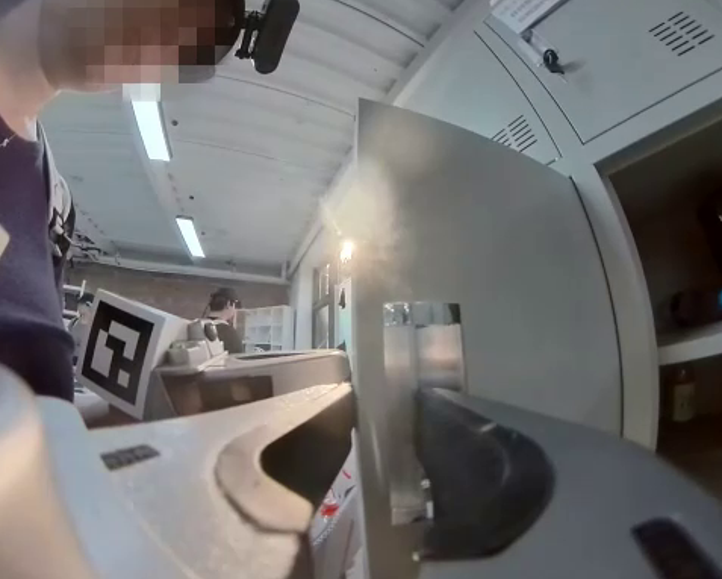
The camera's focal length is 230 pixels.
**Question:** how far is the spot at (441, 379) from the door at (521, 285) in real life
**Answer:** 0.076 metres.

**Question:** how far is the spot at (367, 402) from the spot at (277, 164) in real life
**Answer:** 2.429 metres.

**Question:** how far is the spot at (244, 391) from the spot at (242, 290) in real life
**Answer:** 4.878 metres.

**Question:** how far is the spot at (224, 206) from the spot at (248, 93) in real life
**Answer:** 1.652 metres.

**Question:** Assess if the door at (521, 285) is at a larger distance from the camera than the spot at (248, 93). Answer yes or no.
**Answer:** No.

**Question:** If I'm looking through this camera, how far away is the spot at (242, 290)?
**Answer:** 4.423 metres.

